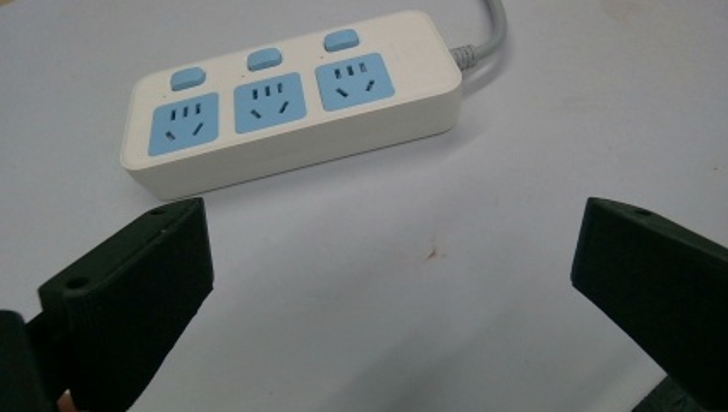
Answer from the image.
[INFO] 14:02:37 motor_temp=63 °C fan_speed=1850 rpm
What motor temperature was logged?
63 °C
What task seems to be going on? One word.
Grasping
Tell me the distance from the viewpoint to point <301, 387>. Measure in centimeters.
14.2 cm.
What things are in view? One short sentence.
A power strip with a grey cord lies on a pale surface, with two dark gripper jaws in front.
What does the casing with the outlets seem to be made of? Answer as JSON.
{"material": "plastic"}
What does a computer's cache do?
Stores frequently used data for quick access.
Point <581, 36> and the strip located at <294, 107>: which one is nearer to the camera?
The strip located at <294, 107>.
